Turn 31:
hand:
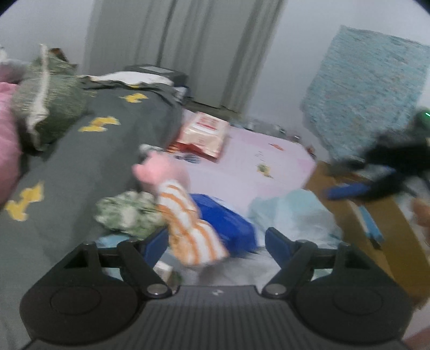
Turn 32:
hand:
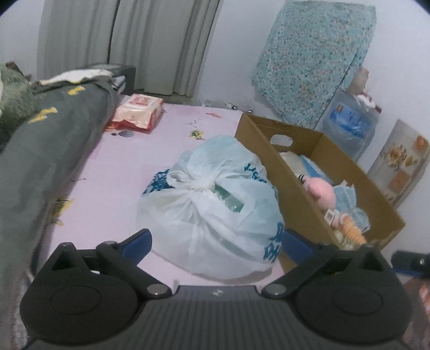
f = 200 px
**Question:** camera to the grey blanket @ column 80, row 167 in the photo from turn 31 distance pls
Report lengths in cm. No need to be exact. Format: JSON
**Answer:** {"answer_cm": 24}

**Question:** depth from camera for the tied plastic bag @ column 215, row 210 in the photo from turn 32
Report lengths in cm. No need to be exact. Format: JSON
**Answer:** {"answer_cm": 25}

